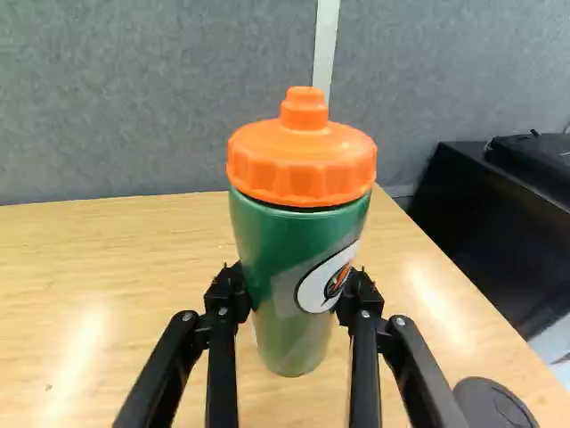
Query: Measure how much further back the spot at (69, 160) is relative to the spot at (140, 260). [metres] Return JSON.
Result: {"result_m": 0.099}
Query: Find out if the spot at (396, 195) is farther than 0.3 m from the camera
Return JSON.
Result: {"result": true}
Query: Judge whether the spot at (483, 94) lies more than 0.2 m away from the camera. Return JSON.
Result: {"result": true}
Query: Guess how far the spot at (91, 283) is from the lens. [metres] Return JSON.
Result: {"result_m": 0.317}
Query: i need the depth for the spot at (391, 305)
[metres] Return JSON.
Result: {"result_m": 0.308}
Query: Can you tell how far the spot at (68, 388) is from the camera? [metres] Return JSON.
Result: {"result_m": 0.217}
Query: How distant is the spot at (140, 260) from the spot at (396, 195)? [metres] Return JSON.
Result: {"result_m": 0.684}
